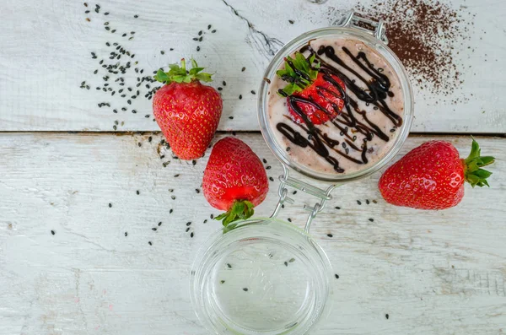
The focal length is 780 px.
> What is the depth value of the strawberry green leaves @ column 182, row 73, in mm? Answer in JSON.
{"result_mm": 430}
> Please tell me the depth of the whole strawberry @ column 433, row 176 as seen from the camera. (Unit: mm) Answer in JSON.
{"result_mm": 431}
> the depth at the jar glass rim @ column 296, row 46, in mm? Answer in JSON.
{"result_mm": 435}
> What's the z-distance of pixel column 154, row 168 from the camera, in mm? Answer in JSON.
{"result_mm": 476}
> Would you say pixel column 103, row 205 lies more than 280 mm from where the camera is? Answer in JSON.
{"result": true}
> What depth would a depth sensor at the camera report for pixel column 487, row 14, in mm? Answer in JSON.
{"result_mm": 464}
